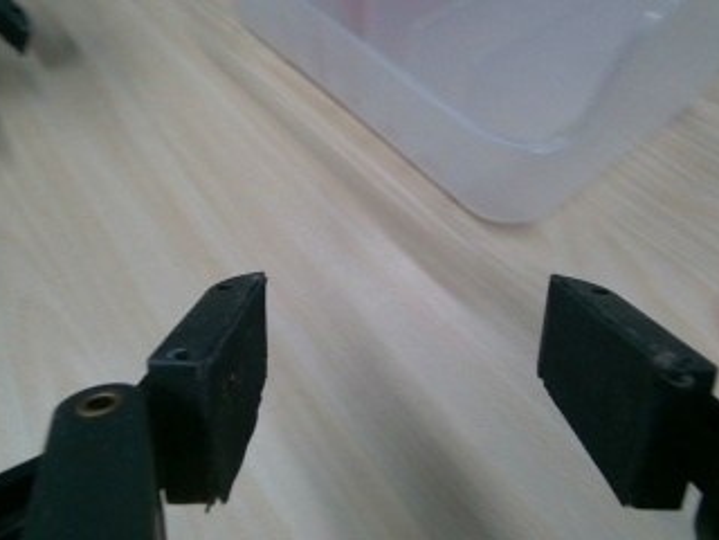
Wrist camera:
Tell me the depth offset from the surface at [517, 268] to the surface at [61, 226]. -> 0.027 m.
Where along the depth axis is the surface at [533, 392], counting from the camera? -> 0.156 m.
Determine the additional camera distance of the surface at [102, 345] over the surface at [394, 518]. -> 0.036 m.
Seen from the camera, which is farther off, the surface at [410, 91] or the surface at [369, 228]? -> The surface at [369, 228].
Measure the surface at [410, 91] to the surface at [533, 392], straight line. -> 0.107 m.
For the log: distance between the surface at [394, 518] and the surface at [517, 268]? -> 0.096 m.
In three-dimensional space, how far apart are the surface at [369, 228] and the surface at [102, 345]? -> 0.108 m.
